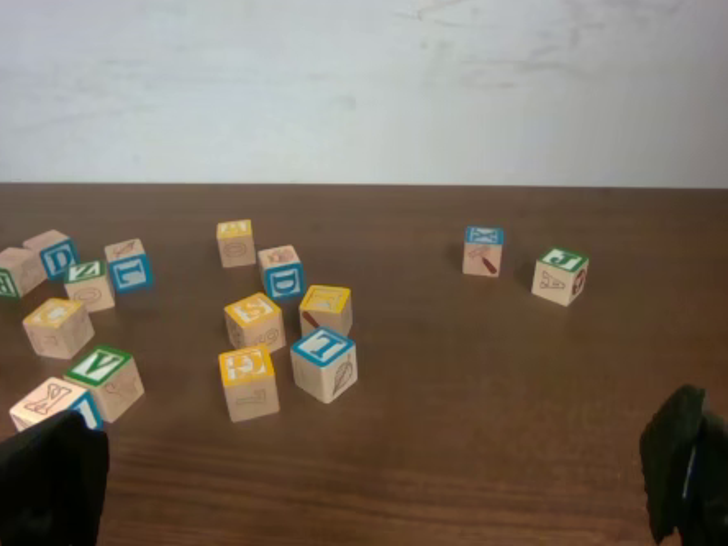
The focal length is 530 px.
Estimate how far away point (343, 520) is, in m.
0.264
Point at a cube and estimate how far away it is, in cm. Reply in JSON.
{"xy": [325, 350], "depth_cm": 32.9}
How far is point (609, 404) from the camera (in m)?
0.322
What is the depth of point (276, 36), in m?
0.561
